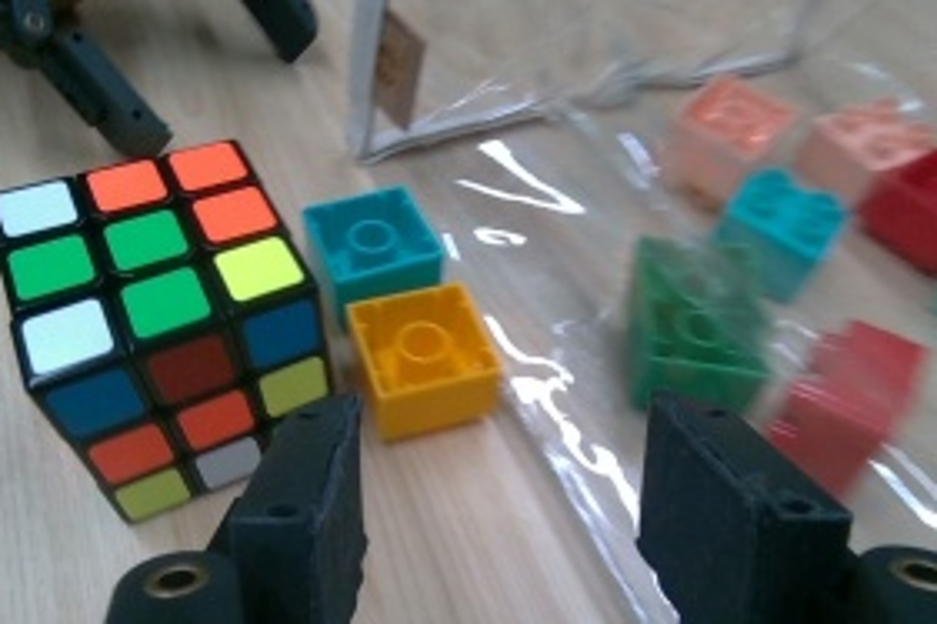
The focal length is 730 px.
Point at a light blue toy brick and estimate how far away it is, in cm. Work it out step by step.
Pixel: (371, 238)
Endpoints: (325, 264), (429, 226)
Span in pixels = sqrt((429 - 325)^2 + (264 - 226)^2) = 111 px
Real span: about 3.1 cm
Distance = focal length * real span / span in pixels = 730 * 3.1 / 111 = 20.4 cm
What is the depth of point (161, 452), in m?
0.156
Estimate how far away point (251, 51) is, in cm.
29.8
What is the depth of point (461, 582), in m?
0.169
